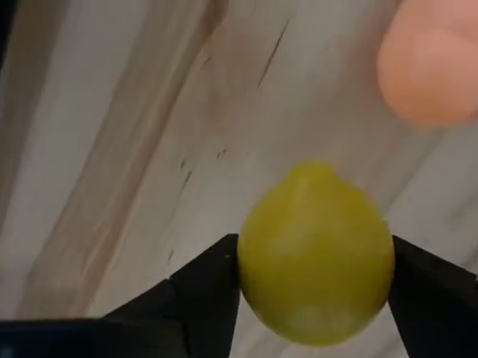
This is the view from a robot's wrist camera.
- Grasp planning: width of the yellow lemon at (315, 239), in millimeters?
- About 42 mm across.
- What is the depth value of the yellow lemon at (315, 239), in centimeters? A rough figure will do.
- About 8 cm.
